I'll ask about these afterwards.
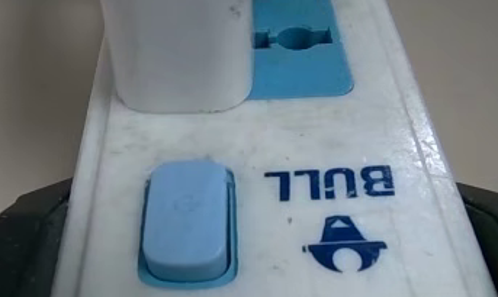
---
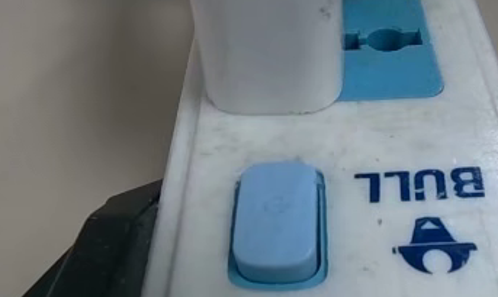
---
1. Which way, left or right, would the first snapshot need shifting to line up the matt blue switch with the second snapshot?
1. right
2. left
1
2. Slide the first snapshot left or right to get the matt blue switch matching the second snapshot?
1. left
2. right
2
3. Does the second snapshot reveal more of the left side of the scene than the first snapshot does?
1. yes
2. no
1
